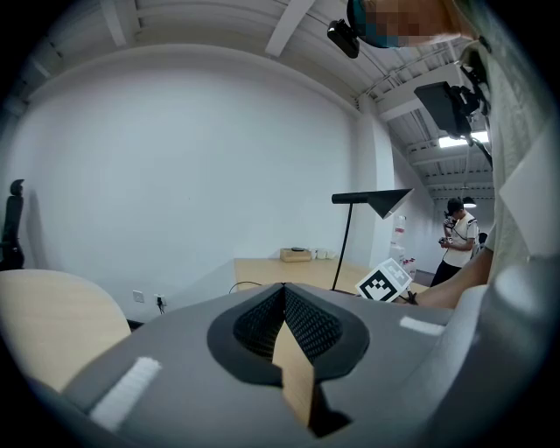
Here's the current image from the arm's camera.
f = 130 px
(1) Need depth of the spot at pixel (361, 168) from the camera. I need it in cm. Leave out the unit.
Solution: 143.7
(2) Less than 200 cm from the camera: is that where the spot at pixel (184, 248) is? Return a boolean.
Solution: true
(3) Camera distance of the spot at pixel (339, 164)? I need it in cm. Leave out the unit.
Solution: 129.3
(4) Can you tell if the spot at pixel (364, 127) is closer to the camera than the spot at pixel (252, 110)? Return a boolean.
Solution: false
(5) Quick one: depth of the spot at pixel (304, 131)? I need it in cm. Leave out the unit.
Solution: 107.5
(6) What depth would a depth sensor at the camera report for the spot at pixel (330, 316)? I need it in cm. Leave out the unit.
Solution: 6.1
